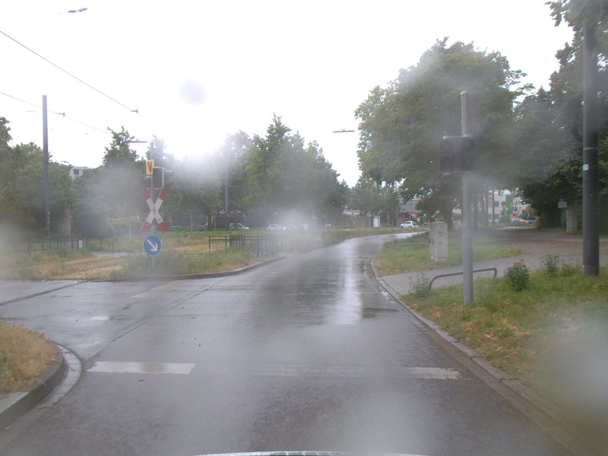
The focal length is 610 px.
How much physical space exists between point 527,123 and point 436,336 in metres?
31.9

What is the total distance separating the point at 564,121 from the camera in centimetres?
3575

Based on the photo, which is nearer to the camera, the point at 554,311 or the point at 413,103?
the point at 554,311

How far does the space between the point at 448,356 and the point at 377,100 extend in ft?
177

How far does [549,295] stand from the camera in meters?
10.3

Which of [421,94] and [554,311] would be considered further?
[421,94]

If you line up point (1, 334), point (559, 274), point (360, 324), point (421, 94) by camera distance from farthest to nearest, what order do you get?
point (421, 94) → point (559, 274) → point (360, 324) → point (1, 334)

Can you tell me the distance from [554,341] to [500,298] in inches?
143

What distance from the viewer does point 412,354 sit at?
7.22 meters

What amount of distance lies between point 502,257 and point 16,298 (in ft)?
49.0

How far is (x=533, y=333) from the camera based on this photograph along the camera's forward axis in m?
7.62

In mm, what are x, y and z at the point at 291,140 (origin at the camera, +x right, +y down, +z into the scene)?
(-762, -5004, 36704)

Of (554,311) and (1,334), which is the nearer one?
(1,334)

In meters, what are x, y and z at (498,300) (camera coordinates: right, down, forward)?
(3.22, 1.14, 10.24)

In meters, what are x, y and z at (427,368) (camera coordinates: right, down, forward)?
(1.35, 1.46, 6.77)

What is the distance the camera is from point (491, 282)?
1277 cm

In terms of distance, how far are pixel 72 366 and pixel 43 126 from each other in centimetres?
4740

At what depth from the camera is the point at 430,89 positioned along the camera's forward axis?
37204 millimetres

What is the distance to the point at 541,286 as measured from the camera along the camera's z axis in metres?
11.7

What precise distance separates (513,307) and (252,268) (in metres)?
13.1

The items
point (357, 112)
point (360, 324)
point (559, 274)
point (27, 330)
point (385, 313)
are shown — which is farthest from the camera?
point (357, 112)

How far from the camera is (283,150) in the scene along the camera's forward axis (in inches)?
1441

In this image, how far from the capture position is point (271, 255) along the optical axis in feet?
87.6
